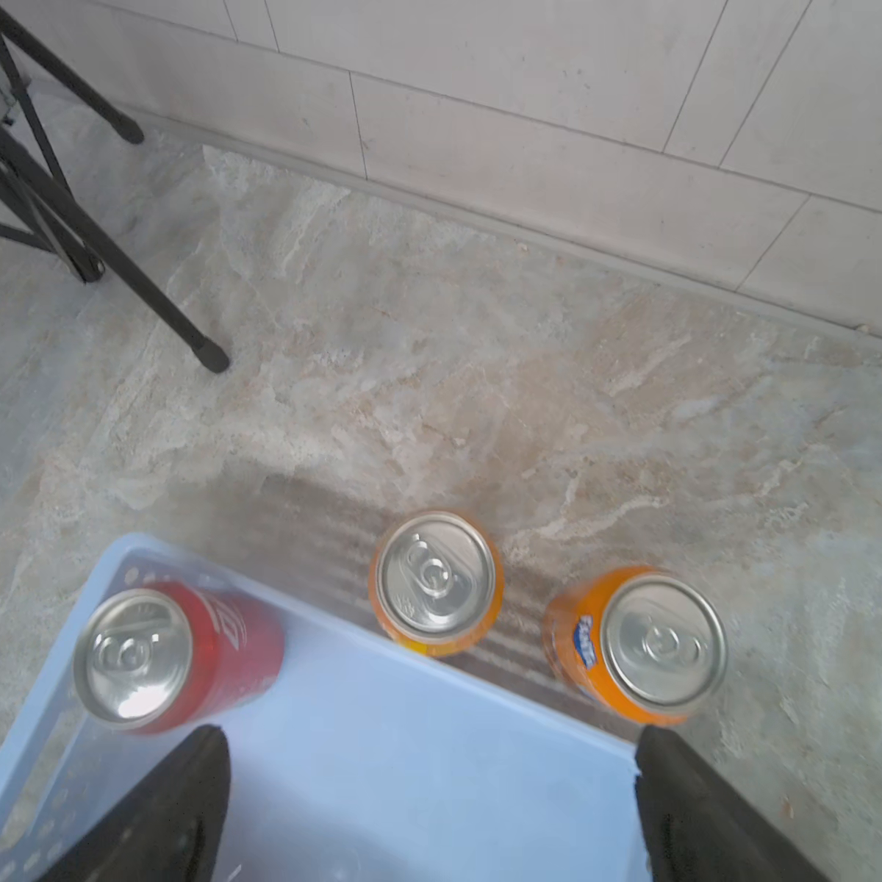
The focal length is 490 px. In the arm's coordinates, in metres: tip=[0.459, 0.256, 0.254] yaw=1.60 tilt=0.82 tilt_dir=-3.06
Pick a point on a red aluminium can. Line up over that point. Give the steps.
Red aluminium can: at (180, 650)
Spot straight below the gripper: (454, 692)
Offset right in the picture ≈ -0.121 m
Offset up in the picture ≈ 0.020 m
Picture right, in the arm's axes = (cos(yaw), sin(yaw)) = (cos(1.60), sin(1.60)) = (-0.029, 1.000)
Picture up, in the arm's axes = (-sin(yaw), cos(yaw)) = (-1.000, -0.029)
Move = offset right × picture right + offset up × picture up = -0.121 × (-0.029, 1.000) + 0.020 × (-1.000, -0.029) = (-0.016, -0.122) m
New position = tip + move = (0.459, 0.256) + (-0.016, -0.122) = (0.443, 0.134) m
Distance to move = √((-0.016)² + (-0.122)²) = 0.123 m
Lined up before moving (within 0.02 m)? 0.123 ≥ 0.02, so no
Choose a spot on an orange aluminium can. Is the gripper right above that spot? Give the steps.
Orange aluminium can: at (630, 632)
Spot straight below the gripper: (454, 692)
Offset right in the picture ≈ 0.080 m
Offset up in the picture ≈ 0.028 m
Picture right, in the arm's axes = (cos(yaw), sin(yaw)) = (cos(1.60), sin(1.60)) = (-0.029, 1.000)
Picture up, in the arm's axes = (-sin(yaw), cos(yaw)) = (-1.000, -0.029)
Move = offset right × picture right + offset up × picture up = 0.080 × (-0.029, 1.000) + 0.028 × (-1.000, -0.029) = (-0.030, 0.079) m
New position = tip + move = (0.459, 0.256) + (-0.030, 0.079) = (0.429, 0.335) m
Distance to move = √((-0.030)² + 0.079²) = 0.085 m
Lined up (within 0.02 m)? 0.085 ≥ 0.02, so no
